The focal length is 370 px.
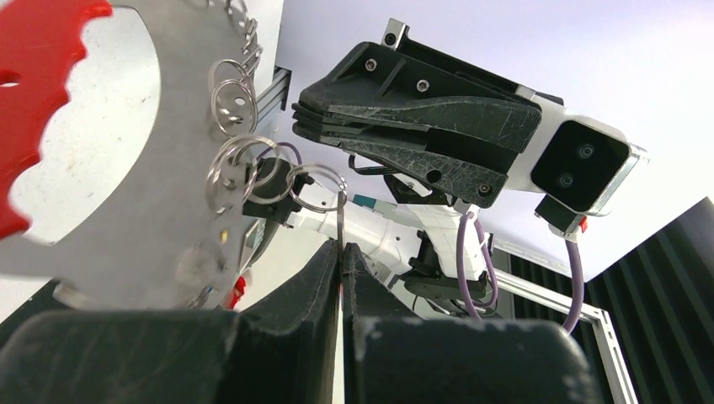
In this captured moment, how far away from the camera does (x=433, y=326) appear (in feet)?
0.11

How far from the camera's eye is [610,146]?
0.587ft

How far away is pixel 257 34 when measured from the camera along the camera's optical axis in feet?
1.77

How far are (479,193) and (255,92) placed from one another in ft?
1.70

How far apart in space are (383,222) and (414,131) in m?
0.36

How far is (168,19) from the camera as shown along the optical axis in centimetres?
34.0

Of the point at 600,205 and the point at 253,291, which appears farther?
the point at 253,291

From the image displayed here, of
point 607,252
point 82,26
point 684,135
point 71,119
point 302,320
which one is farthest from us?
point 607,252

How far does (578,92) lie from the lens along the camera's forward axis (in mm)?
641

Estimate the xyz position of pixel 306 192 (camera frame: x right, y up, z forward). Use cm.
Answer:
(-6.8, 2.0, 51.7)

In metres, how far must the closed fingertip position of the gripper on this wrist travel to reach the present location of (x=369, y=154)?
0.04

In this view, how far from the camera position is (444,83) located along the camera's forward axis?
0.19m

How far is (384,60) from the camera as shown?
0.619 ft

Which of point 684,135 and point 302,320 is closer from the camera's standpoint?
point 302,320

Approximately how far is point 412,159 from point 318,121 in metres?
0.05

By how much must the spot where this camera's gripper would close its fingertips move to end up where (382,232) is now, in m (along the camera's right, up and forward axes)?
(0.045, -0.021, 0.376)

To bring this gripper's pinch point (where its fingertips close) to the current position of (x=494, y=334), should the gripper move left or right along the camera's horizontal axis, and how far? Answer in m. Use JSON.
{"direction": "right", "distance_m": 0.018}

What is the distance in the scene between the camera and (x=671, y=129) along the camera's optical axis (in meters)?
0.65

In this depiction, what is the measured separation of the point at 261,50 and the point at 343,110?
503 millimetres

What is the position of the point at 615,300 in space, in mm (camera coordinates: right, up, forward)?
(1591, -577, 2204)

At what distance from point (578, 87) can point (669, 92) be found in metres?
0.14

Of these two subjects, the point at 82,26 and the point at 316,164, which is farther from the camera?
the point at 316,164

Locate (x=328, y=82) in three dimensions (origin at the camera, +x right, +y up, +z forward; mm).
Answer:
(-12, 56, 163)

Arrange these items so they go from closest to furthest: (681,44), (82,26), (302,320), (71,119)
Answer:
(302,320) → (82,26) → (71,119) → (681,44)

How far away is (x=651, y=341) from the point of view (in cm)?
196.6

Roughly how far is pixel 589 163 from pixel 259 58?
0.53 m

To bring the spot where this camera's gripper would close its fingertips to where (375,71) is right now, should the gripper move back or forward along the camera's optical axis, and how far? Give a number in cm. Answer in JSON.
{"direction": "forward", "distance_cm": 4.1}
